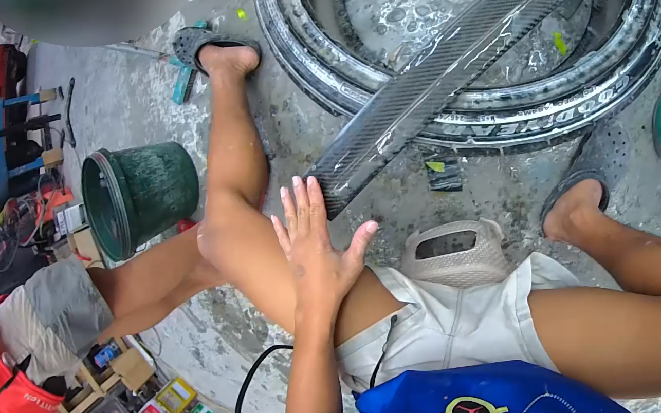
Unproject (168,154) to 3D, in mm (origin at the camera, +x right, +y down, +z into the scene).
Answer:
(-491, -146, 843)

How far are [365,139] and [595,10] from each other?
51.1 cm

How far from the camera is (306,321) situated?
383 millimetres

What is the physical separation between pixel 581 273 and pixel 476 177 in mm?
333

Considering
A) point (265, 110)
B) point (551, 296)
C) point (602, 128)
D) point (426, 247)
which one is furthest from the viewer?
point (265, 110)

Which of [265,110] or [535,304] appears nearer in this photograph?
[535,304]

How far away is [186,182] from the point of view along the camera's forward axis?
0.89 metres

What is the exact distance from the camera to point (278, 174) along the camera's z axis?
77.4 centimetres

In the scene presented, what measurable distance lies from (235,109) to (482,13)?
475 mm

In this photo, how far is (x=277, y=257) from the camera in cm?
46.1

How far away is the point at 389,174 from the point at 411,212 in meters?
0.10

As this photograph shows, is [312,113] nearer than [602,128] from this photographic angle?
No

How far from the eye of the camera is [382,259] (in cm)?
72.3

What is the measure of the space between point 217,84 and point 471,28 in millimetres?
514

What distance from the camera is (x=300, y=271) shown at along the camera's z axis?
393 mm

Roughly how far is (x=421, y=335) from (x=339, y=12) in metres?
0.61

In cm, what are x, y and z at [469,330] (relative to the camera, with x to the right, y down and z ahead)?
(17.6, 16.7, 36.5)

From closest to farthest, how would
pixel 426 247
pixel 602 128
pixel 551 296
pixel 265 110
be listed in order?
1. pixel 551 296
2. pixel 602 128
3. pixel 426 247
4. pixel 265 110

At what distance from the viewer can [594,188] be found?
0.41 m

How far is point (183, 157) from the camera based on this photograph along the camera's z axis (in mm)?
885

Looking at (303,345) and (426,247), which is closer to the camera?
(303,345)

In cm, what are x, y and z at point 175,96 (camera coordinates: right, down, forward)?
(-48.0, -31.1, 82.1)

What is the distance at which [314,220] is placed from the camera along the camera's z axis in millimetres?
406
